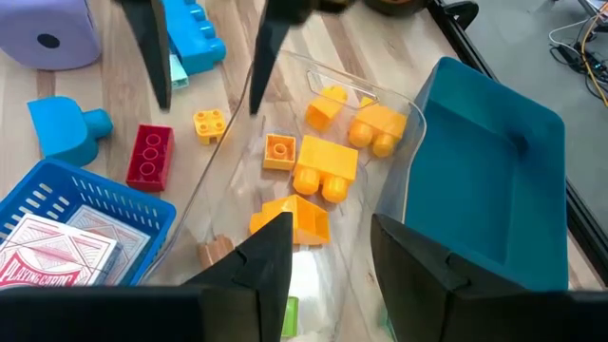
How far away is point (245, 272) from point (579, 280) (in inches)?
19.15

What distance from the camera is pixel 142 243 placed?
0.865 ft

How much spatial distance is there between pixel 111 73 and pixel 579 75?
309.3 centimetres

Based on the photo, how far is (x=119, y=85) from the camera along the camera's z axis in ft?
1.153

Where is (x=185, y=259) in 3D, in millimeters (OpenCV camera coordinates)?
(-110, 80, 285)

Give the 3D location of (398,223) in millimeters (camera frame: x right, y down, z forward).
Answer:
(29, 15, 95)

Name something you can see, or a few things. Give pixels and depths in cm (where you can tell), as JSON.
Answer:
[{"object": "clear plastic container", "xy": [284, 104]}, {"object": "small yellow brick", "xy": [210, 123], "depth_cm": 33.6}, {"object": "red brick", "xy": [150, 156], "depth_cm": 30.7}]

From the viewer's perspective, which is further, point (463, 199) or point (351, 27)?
point (351, 27)

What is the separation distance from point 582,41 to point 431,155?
10.036 ft

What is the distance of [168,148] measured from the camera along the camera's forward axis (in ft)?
1.021

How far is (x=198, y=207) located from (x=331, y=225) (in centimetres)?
14.0

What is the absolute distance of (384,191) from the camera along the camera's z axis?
36.3cm

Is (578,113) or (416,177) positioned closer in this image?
(416,177)

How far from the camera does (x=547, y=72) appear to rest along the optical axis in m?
2.241

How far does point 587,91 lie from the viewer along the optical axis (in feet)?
7.340

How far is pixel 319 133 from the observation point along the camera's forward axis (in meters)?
0.388

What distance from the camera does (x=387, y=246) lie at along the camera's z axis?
0.292ft

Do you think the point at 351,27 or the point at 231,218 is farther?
the point at 351,27
